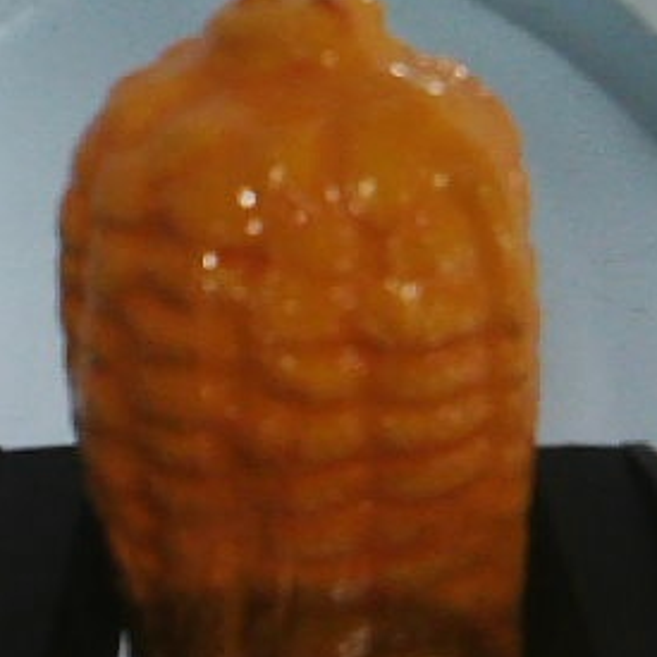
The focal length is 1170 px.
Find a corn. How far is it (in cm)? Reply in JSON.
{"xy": [304, 321], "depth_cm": 8.7}
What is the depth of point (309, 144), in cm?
8.8
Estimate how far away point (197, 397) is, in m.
0.09
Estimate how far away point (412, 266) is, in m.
0.09
